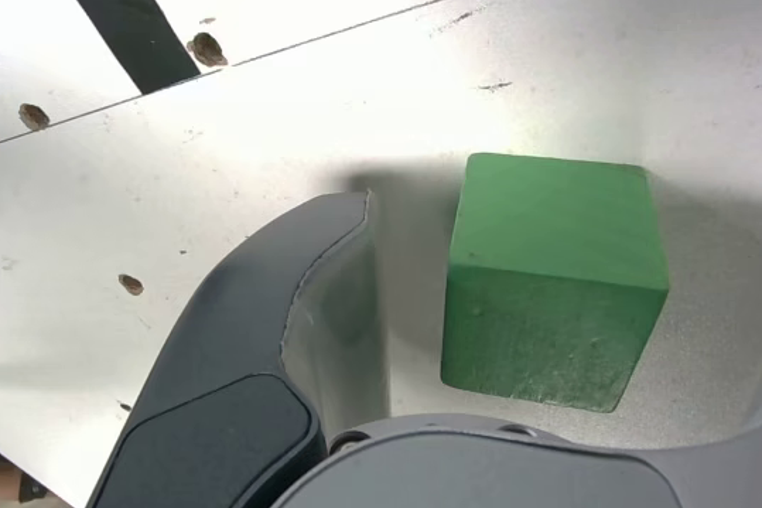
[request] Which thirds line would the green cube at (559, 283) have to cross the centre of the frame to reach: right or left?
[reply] left
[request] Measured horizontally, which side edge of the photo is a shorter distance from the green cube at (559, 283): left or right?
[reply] right
